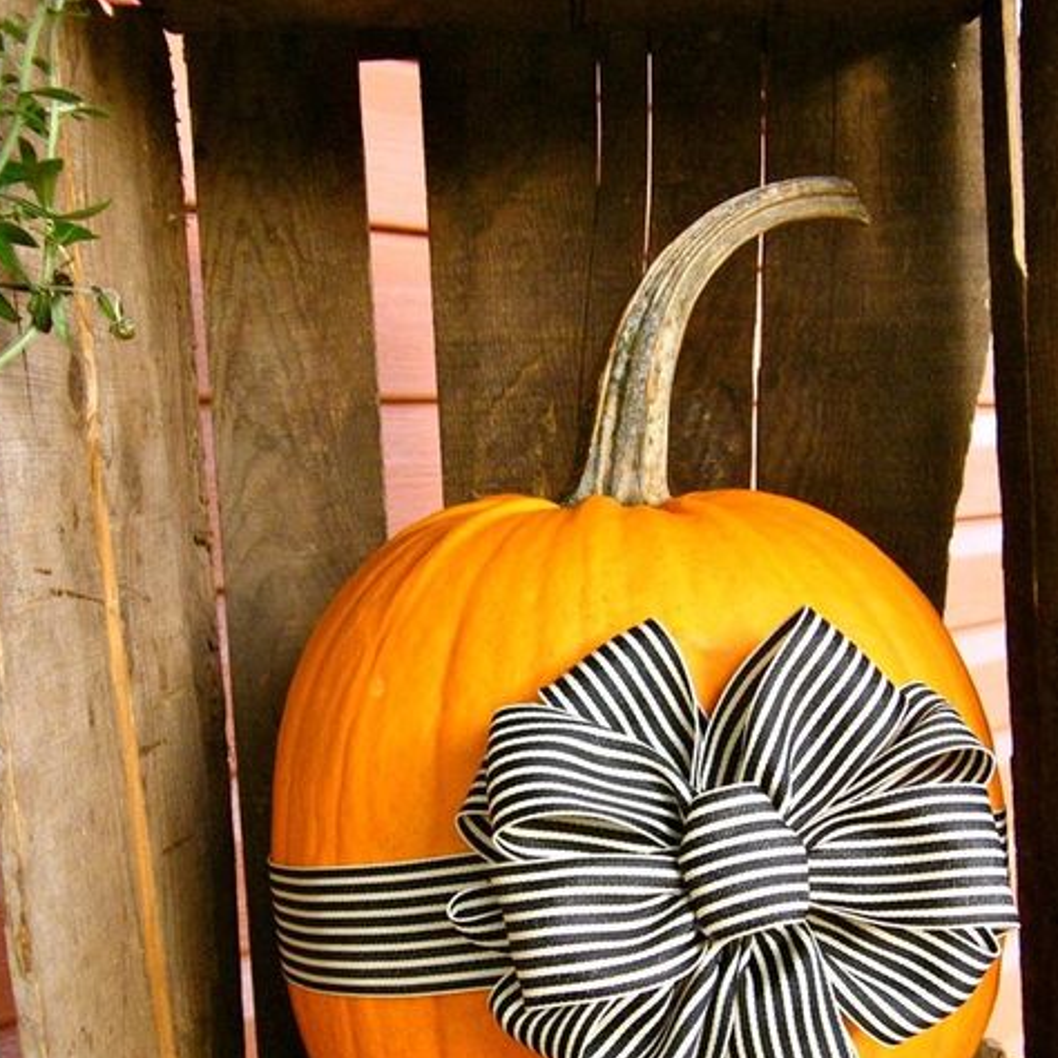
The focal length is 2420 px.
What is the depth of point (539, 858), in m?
0.748
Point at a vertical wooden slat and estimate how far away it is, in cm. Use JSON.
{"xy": [286, 389], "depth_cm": 98.8}
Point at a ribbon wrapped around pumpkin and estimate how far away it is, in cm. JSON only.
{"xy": [695, 878], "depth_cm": 74.6}
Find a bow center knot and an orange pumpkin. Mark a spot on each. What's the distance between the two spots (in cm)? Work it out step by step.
Bow center knot: at (742, 864), depth ~ 74.1 cm
Orange pumpkin: at (434, 742), depth ~ 80.3 cm
Difference in the image plane ~ 10.5 cm
Depth difference = 80.3 - 74.1 = 6.2 cm
Straight-line distance = sqrt(difference in the image plane**2 + depth difference**2) = sqrt(10.5**2 + 6.2**2) = 12.2 cm
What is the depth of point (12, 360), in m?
0.758
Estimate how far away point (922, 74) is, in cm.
98.6
